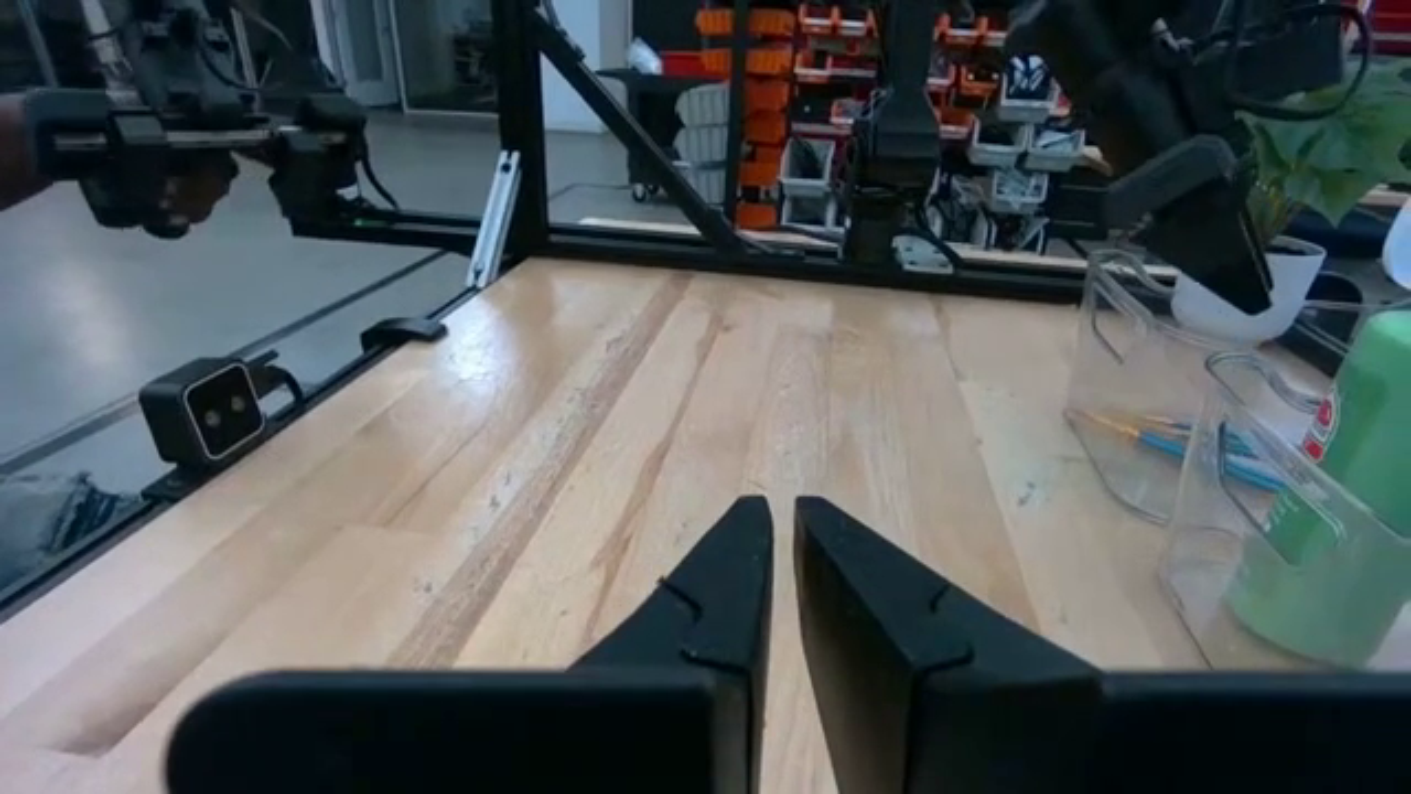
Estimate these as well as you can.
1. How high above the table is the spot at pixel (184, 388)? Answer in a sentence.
Measured up from the table, the spot at pixel (184, 388) is at 4.9 centimetres.
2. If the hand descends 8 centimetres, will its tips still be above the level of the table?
Yes.
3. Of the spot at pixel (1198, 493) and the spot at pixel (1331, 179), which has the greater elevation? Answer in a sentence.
Of the spot at pixel (1198, 493) and the spot at pixel (1331, 179), the spot at pixel (1331, 179) is higher.
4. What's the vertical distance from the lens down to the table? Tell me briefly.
The camera is 22.8 centimetres above the table.
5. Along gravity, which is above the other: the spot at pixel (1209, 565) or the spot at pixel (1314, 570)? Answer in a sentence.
Of the spot at pixel (1209, 565) and the spot at pixel (1314, 570), the spot at pixel (1314, 570) is higher.
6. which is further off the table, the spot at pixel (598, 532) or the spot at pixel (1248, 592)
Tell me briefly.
The one that's higher is the spot at pixel (1248, 592).
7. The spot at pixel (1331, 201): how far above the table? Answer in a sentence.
Relative to the table, the height of the spot at pixel (1331, 201) is 14.0 centimetres.
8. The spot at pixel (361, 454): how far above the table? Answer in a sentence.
Relative to the table, the height of the spot at pixel (361, 454) is 0.0 centimetres.
